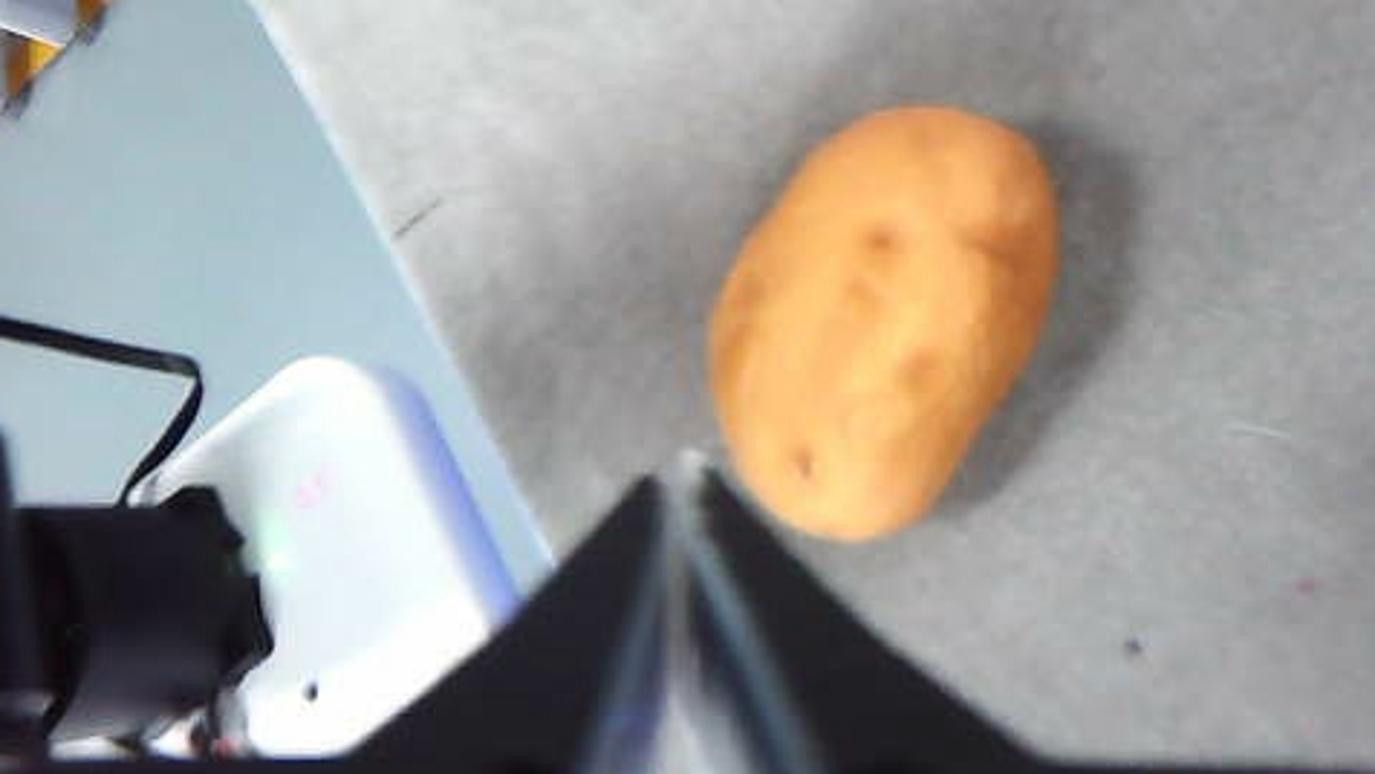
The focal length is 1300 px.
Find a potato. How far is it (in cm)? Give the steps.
Position in the image: (888, 296)
Edges: (755, 232), (1004, 393)
Apparent span = √((1004 - 755)² + (393 - 232)²) = 297 px
Physical span ≈ 5.9 cm
Depth = focal length · physical span / apparent span = 1300 · 5.9 / 297 = 25.8 cm
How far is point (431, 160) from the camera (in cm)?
36.9
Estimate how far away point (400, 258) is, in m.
0.37
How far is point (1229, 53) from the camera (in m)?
0.28
